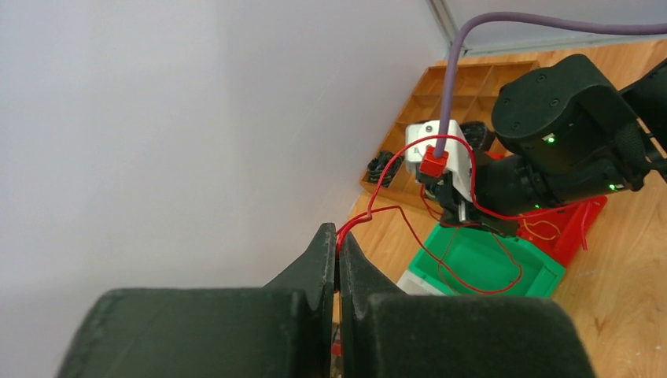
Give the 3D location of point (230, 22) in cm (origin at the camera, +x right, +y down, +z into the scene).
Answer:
(-17.6, -27.3, 54.2)

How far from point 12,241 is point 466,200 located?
54.6 cm

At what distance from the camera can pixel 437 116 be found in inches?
29.91

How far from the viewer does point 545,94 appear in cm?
22.8

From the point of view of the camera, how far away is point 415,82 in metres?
0.864

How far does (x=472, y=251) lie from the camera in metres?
0.579

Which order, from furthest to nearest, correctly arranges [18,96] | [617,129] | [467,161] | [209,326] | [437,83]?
[437,83] → [18,96] → [467,161] → [617,129] → [209,326]

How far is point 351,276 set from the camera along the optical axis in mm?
90

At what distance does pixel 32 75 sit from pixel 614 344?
785mm

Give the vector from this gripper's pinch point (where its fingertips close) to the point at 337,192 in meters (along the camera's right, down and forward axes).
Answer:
(-0.003, -0.018, 0.617)

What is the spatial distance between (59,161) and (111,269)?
0.557 ft

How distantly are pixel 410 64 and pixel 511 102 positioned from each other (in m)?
0.645

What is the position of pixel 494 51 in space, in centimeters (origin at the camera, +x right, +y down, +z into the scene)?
(38.2, -34.7, 83.1)

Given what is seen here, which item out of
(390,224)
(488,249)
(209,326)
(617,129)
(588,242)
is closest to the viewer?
(209,326)

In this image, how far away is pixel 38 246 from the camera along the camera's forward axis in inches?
17.43

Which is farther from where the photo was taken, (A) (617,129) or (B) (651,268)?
(B) (651,268)

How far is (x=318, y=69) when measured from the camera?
2.192 ft

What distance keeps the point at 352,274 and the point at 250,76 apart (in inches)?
22.12

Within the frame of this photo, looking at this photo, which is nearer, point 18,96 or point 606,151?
point 606,151

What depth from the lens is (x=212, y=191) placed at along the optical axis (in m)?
0.581

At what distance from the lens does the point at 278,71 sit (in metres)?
0.613

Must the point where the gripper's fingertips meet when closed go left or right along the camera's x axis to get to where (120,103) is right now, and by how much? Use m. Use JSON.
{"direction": "left", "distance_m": 0.305}

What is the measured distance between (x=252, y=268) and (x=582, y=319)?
0.539m

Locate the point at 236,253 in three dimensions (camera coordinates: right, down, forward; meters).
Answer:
(-0.193, 0.115, 0.634)

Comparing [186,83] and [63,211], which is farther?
[186,83]

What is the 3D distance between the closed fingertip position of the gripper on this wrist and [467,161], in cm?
21.5

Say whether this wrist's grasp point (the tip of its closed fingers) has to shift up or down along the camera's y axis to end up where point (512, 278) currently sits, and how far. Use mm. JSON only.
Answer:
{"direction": "down", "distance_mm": 114}
